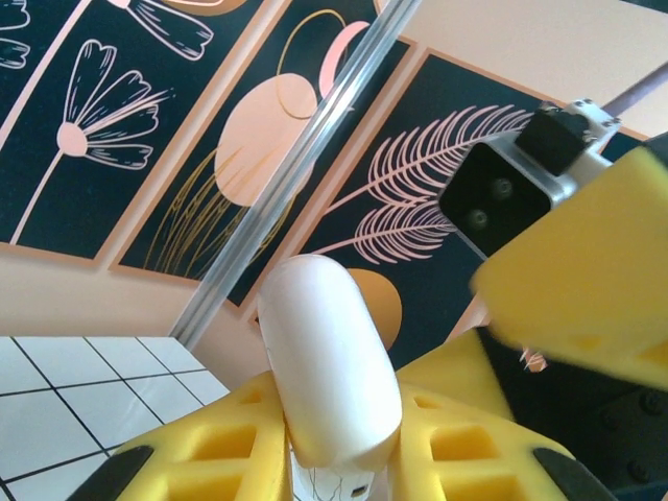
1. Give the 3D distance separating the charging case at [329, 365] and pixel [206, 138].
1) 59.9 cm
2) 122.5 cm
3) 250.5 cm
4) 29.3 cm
1) 59.9 cm
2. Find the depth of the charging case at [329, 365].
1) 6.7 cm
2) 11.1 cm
1) 6.7 cm
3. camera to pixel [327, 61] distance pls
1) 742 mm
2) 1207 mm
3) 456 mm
1) 742 mm
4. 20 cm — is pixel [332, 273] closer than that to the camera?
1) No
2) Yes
2) Yes
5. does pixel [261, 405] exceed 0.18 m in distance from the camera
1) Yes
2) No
2) No
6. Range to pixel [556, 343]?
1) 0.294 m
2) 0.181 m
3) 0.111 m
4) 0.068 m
4) 0.068 m
